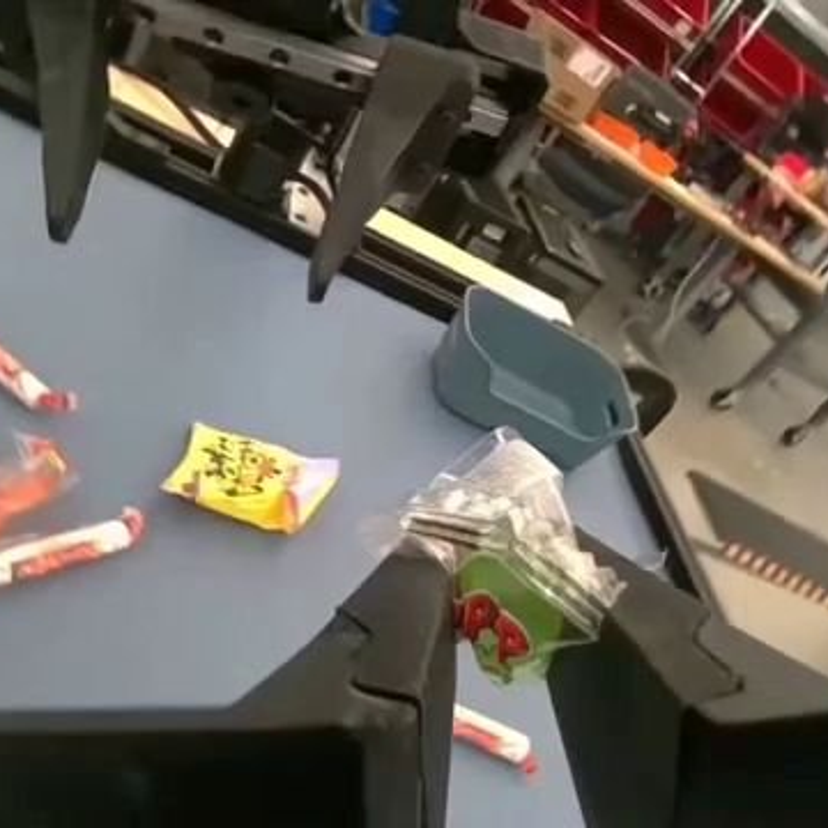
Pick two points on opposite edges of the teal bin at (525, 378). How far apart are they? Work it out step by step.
True span ~ 16.2 cm
Opposite edges: (445, 337), (630, 431)
Span in pixels = sqrt((630 - 445)**2 + (431 - 337)**2) = 208 px
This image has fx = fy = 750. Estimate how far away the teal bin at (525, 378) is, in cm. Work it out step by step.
Depth = focal length * true span / span in pixels = 750 * 16.2 / 208 = 58.4 cm
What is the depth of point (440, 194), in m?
2.348
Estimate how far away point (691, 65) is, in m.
4.166
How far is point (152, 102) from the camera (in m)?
0.624
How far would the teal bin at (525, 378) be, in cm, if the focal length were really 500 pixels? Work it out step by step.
Depth = focal length * true span / span in pixels = 500 * 16.2 / 208 = 38.9 cm
